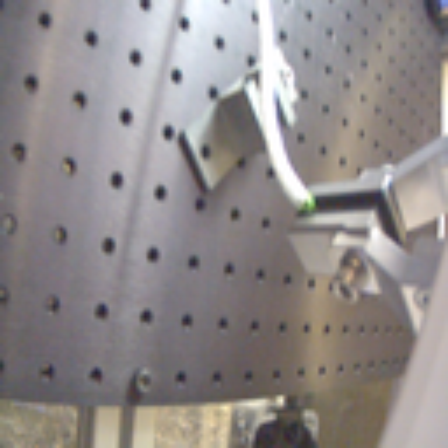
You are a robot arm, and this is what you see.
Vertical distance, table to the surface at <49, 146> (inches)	0.0
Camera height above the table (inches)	7.1
